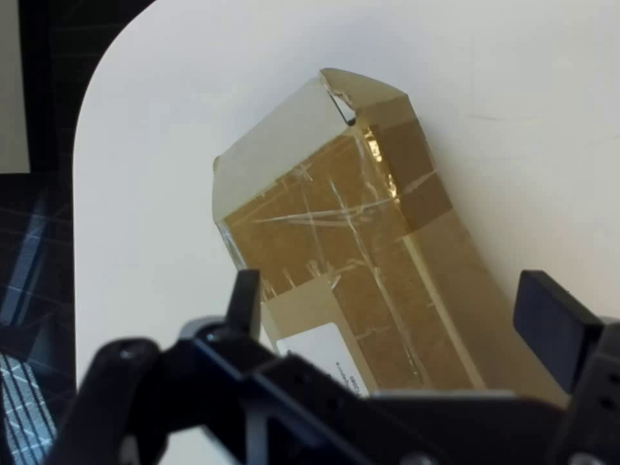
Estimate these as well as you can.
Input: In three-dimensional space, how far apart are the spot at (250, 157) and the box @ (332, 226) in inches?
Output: about 2.8 in
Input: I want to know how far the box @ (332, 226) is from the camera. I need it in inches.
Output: about 9.0 in
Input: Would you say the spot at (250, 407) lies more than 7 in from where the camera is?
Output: no
